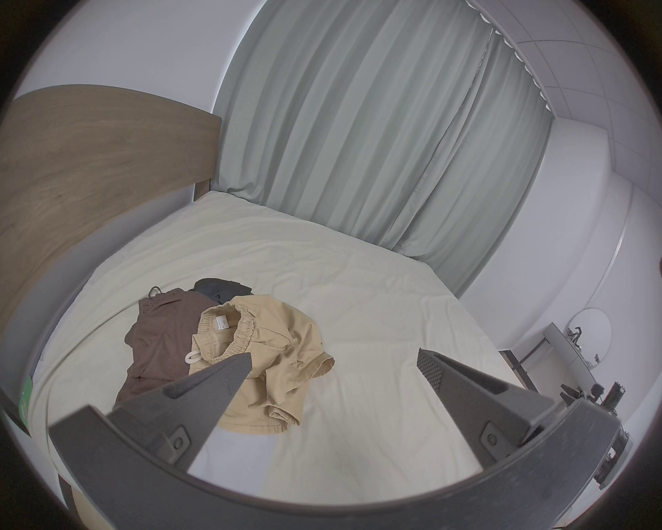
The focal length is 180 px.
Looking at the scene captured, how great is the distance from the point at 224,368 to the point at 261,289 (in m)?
0.495

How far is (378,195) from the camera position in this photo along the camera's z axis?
50.09 inches

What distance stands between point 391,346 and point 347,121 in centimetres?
125.2

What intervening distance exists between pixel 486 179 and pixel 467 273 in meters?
1.043

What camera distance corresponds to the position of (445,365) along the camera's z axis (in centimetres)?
6.8

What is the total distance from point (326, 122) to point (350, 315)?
1115mm

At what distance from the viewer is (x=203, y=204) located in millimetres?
806

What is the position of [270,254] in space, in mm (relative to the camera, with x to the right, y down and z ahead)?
(-251, -47, 716)

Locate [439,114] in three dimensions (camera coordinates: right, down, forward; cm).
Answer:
(79.8, -110.8, 93.3)

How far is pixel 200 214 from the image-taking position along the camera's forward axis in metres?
0.720

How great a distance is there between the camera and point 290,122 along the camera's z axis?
0.905 metres

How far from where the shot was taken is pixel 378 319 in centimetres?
65.1

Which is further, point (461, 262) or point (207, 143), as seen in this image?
point (461, 262)

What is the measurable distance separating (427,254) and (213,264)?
1.697 m

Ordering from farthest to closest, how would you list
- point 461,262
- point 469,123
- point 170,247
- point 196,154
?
point 461,262
point 469,123
point 196,154
point 170,247

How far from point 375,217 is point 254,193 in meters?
0.927

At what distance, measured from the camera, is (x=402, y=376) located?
1.525 feet

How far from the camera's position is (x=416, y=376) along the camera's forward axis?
1.575 feet

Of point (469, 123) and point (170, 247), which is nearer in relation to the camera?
point (170, 247)

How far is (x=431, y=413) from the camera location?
37.8 centimetres

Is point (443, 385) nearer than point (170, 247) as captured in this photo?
Yes

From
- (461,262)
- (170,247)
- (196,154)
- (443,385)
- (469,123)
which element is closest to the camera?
(443,385)

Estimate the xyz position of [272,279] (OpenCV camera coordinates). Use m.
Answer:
(-0.202, 0.048, 0.601)
